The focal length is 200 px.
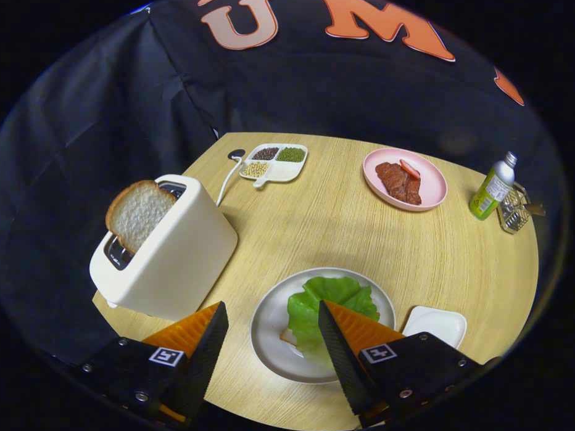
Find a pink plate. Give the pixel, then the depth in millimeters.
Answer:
(405, 179), 358 millimeters

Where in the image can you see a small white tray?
(436, 325)

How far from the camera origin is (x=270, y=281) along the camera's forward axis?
31.2 cm

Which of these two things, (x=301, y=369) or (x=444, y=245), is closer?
(x=301, y=369)

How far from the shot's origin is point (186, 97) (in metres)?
0.689

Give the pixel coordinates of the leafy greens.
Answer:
(310, 312)

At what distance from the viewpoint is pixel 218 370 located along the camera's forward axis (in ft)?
0.698

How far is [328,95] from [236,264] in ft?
2.035

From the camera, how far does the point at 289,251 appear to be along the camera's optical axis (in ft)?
1.129

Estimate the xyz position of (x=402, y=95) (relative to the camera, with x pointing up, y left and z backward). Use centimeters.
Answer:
(38.9, -33.2, -40.1)

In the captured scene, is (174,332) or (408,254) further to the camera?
(408,254)

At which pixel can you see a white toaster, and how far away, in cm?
(168,251), 20.5 cm

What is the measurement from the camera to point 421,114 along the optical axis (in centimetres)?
41.5

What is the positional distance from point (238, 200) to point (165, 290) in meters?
0.283

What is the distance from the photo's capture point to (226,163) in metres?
0.564

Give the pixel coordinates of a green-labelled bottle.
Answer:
[491,187]

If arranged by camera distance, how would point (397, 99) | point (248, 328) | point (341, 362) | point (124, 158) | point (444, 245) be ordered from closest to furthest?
point (341, 362) → point (248, 328) → point (444, 245) → point (397, 99) → point (124, 158)

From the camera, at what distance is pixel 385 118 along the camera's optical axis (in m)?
0.501

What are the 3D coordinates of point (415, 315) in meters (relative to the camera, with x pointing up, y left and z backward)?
(-0.170, -0.200, -0.226)

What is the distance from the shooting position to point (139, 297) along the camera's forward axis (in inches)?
6.66

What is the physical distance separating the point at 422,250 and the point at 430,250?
1.9 cm

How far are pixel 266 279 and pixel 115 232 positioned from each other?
0.792 ft

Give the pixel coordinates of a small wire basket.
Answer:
(514, 210)
